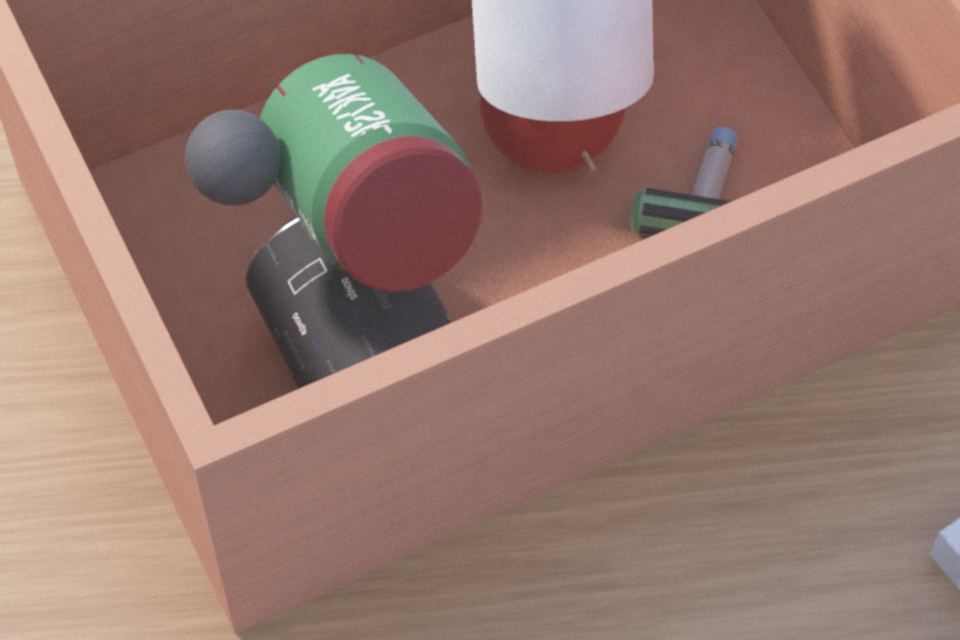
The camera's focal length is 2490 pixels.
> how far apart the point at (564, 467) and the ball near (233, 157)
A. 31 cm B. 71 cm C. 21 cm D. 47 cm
C
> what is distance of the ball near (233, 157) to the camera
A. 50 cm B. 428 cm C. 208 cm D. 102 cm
D
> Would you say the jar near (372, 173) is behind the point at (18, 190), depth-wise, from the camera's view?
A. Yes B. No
B
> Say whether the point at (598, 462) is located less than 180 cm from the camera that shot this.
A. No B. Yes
B
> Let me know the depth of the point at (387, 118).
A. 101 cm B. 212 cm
A
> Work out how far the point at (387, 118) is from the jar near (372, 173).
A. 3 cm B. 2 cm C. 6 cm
A
